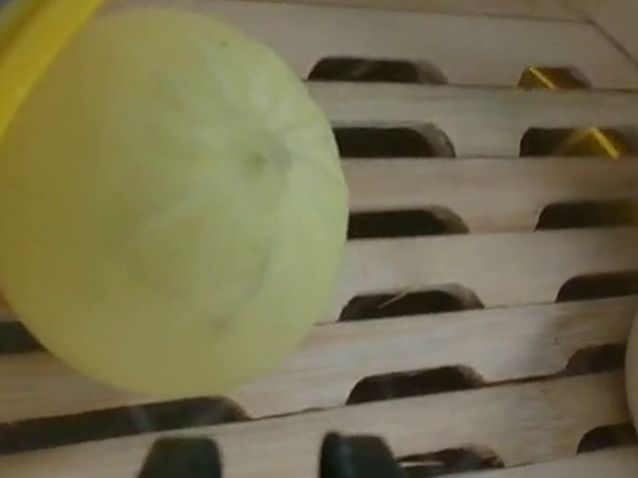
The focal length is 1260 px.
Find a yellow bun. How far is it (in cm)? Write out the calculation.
Position in the image: (160, 201)
Edge pixels: (40, 80), (301, 341)
Size in the image = √((301 − 40)² + (341 − 80)²) = 369 px
Actual size ≈ 4.7 cm
Distance from the camera = focal length × actual size ÷ size in the image = 1260 × 4.7 ÷ 369 = 16.0 cm
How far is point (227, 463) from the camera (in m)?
0.185
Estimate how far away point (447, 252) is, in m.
0.212
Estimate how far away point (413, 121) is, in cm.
21.7
